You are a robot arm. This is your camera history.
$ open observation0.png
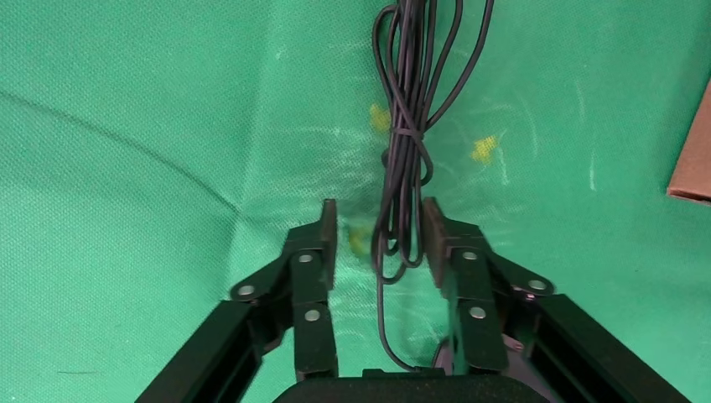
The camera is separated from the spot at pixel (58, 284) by 15.5 cm.
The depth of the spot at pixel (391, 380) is 7.5 cm.
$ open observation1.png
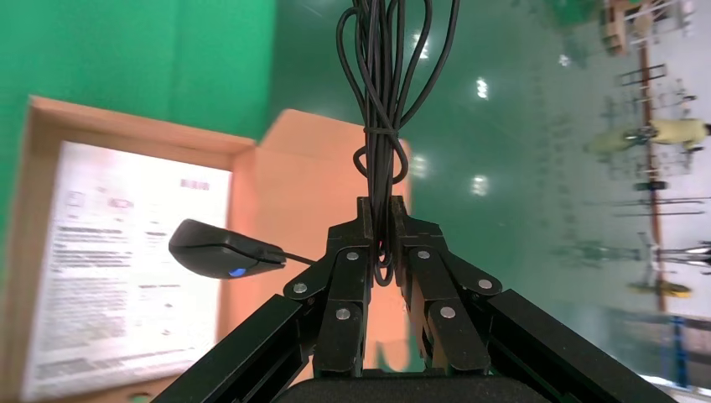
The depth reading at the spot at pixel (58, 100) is 30.6 cm.
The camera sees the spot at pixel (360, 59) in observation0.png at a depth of 15.9 cm.
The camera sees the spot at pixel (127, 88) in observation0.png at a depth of 14.2 cm.
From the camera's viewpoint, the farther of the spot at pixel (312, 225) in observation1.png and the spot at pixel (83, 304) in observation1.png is the spot at pixel (312, 225) in observation1.png.
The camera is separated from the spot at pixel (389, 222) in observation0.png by 17.2 cm.
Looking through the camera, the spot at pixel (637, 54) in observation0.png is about 19.0 cm away.
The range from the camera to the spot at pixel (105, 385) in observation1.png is 31.8 cm.
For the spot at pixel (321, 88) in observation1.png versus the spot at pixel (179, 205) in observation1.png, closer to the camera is the spot at pixel (179, 205) in observation1.png.
